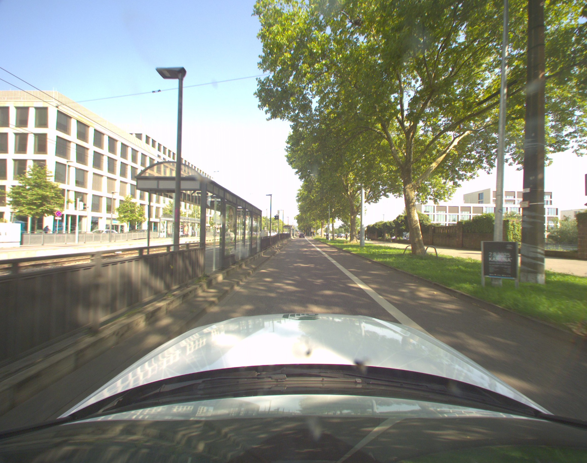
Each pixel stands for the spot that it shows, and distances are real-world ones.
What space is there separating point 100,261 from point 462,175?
23565 millimetres

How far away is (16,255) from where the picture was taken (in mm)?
10183

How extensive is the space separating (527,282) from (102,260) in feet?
42.3

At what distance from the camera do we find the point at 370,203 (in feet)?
122

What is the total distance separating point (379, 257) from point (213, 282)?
8.38 meters

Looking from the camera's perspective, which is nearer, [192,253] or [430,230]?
[192,253]

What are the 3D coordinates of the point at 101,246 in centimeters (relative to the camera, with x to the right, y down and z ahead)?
(-1299, 106, 1456)

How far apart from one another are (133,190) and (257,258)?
49134mm

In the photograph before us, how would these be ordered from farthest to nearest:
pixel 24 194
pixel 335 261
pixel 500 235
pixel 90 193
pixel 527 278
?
pixel 90 193 > pixel 24 194 > pixel 335 261 > pixel 527 278 > pixel 500 235

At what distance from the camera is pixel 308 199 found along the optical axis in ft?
141

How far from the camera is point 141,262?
7.23m

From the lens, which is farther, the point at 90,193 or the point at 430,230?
the point at 90,193

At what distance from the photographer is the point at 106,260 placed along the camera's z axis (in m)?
7.46

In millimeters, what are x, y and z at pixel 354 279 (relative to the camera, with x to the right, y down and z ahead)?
(1763, 1510, 6842)

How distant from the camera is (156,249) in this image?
16.5m

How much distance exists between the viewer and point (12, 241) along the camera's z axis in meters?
13.0

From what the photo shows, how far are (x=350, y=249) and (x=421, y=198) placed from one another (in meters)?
14.2

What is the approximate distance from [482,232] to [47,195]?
4290 cm

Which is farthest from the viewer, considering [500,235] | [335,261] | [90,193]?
[90,193]

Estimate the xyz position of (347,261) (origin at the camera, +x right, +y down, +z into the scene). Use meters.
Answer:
(2.61, 1.58, 11.39)

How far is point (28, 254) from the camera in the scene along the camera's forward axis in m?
10.6

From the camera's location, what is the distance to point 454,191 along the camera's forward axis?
82.4ft

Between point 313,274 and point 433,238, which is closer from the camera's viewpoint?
point 313,274
